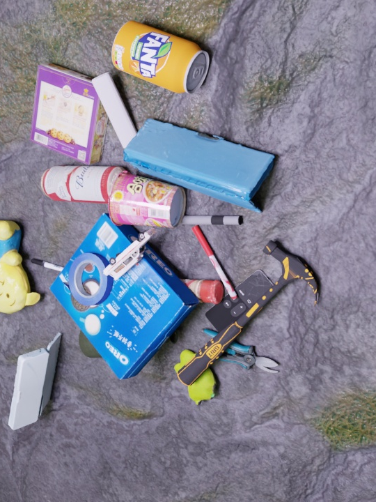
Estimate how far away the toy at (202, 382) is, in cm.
118.8
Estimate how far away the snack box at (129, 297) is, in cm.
115.7
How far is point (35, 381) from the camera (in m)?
1.339
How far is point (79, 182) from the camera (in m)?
1.137
